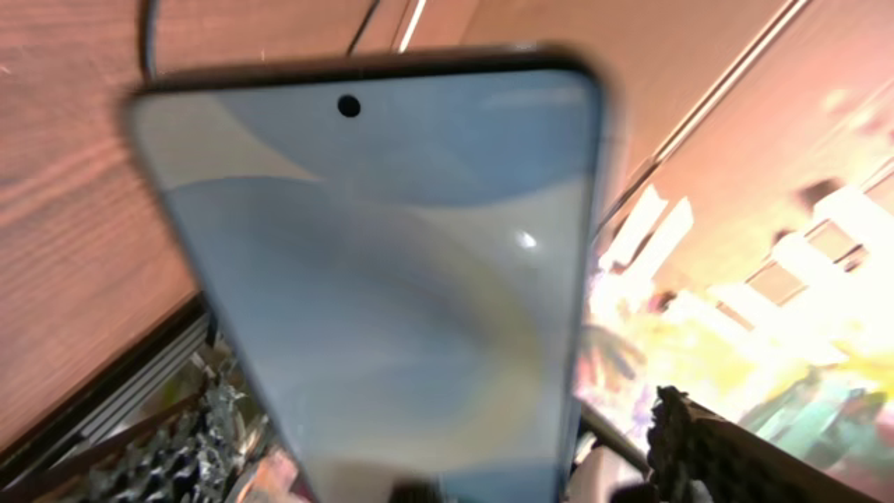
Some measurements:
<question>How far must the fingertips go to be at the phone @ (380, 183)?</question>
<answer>55 millimetres</answer>
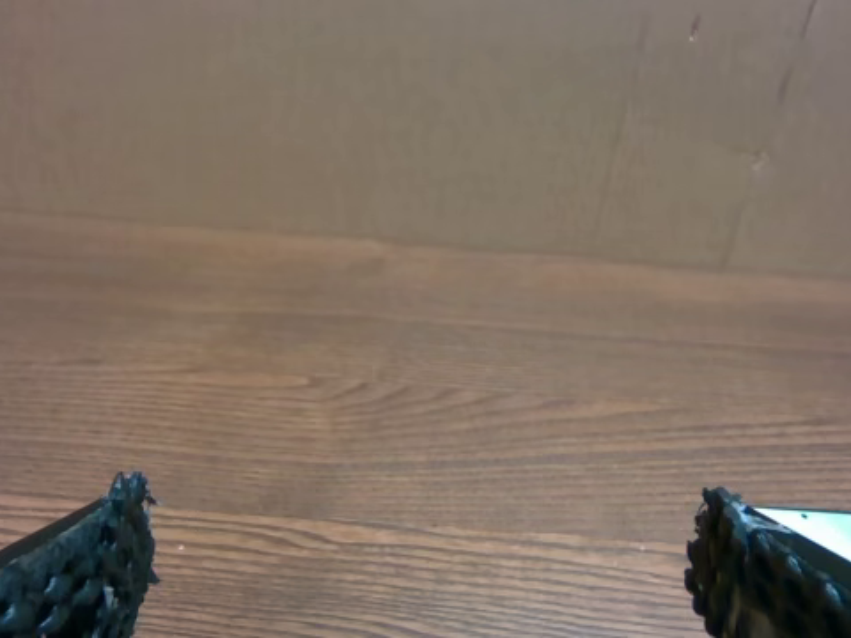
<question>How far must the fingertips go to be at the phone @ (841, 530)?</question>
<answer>315 millimetres</answer>
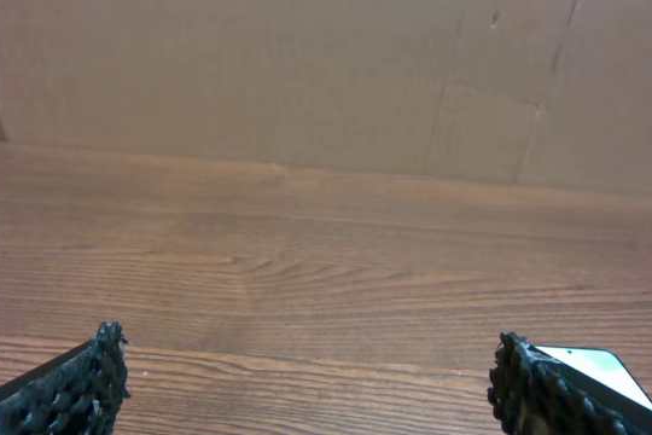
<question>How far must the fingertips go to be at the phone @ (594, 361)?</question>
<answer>314 millimetres</answer>
